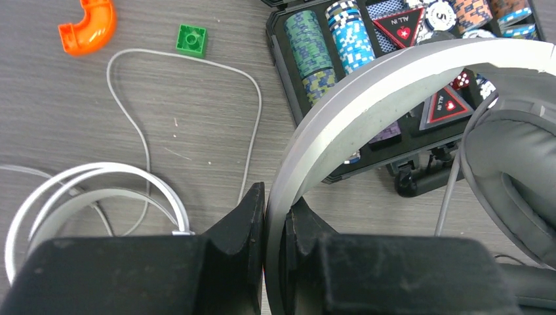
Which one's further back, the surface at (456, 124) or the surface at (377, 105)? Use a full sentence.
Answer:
Seen from the camera, of the surface at (456, 124) and the surface at (377, 105) the further one is the surface at (456, 124).
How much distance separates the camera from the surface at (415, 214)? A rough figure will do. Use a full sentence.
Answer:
The surface at (415, 214) sits 38 cm from the camera.
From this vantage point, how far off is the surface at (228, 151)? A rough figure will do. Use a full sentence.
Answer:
The camera sees the surface at (228, 151) at a depth of 36 cm.
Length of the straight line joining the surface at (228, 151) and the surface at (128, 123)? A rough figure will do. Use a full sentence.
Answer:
A straight line from the surface at (228, 151) to the surface at (128, 123) would be 13 cm long.
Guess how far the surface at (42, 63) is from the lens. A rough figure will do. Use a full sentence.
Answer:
The depth of the surface at (42, 63) is 35 cm.
